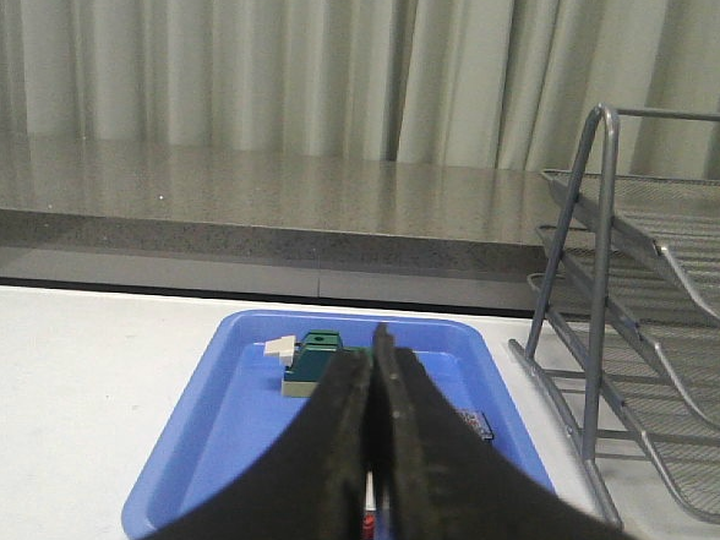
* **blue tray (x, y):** x=224, y=413
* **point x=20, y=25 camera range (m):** 1.2
